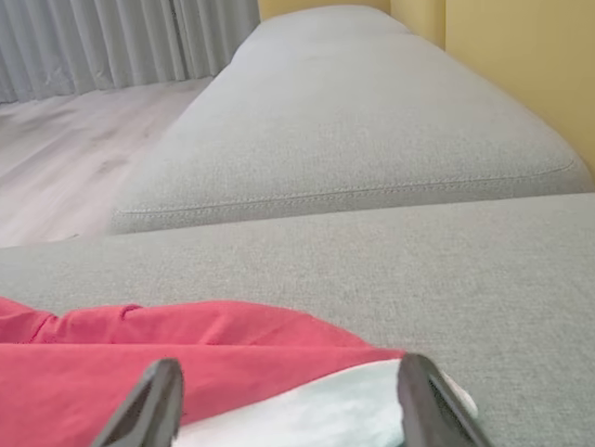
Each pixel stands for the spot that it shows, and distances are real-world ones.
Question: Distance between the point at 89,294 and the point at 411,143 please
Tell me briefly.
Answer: Close to 41.7 cm.

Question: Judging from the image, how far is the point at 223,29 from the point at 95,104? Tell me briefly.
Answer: Around 93.1 cm, point to point.

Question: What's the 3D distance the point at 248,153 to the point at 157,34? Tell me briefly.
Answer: Around 327.0 cm.

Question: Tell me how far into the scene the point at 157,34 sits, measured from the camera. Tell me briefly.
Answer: Somewhere near 362.5 cm.

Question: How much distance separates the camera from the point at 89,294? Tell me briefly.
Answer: It's about 31.7 cm away.

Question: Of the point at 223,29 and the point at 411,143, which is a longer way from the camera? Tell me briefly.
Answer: The point at 223,29 is farther.

